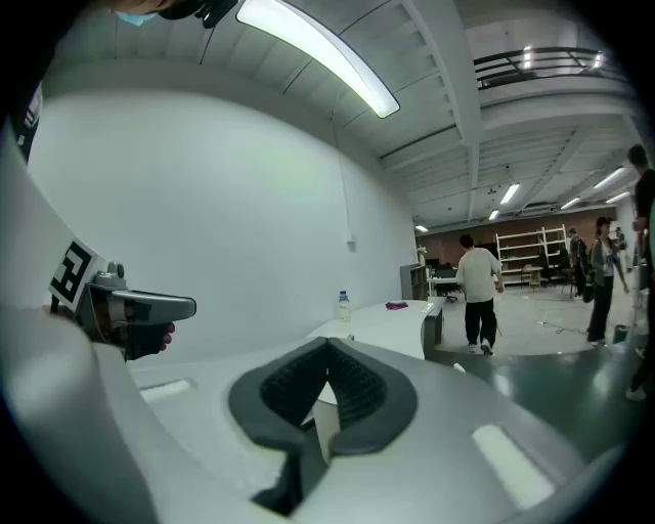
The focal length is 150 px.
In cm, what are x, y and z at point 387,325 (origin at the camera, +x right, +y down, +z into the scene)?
(33.5, 37.6, 81.4)

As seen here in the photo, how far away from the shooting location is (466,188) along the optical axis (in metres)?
2.673

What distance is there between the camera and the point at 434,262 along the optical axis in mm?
5052

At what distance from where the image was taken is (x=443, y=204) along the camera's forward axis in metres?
3.733

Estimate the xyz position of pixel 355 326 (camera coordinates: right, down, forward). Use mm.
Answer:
(157, 390, 854)

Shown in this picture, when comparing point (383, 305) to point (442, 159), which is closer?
point (383, 305)

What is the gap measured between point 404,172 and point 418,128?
3.490 feet

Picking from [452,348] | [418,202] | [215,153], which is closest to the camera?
[215,153]

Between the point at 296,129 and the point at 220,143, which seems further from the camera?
the point at 296,129

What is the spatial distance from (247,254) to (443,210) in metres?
5.627

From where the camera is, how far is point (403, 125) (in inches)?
51.91

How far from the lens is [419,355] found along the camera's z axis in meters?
0.481

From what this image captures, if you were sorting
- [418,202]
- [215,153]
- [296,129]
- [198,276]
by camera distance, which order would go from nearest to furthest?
[198,276] → [215,153] → [296,129] → [418,202]

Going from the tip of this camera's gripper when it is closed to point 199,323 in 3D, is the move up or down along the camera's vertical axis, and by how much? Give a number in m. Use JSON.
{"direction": "down", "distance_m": 0.213}

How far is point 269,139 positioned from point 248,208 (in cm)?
52.1

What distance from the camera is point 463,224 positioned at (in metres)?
4.455

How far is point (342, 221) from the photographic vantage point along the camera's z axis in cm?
120.6

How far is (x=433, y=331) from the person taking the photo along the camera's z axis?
1602 millimetres

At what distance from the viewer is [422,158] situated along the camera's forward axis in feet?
5.318

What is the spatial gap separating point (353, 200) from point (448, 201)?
392.4cm

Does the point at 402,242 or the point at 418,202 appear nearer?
the point at 402,242

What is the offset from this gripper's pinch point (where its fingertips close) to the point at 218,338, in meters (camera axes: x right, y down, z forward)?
(-0.475, 0.288, 0.443)

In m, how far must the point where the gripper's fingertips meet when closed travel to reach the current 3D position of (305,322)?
0.838

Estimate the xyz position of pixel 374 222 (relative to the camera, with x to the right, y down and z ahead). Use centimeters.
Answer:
(47.7, -39.8, 156.7)

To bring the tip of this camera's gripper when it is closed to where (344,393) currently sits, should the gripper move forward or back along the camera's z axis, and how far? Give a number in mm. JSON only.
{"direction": "back", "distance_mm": 25}

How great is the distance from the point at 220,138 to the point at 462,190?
173.89 inches

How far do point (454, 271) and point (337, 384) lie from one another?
16.460 feet
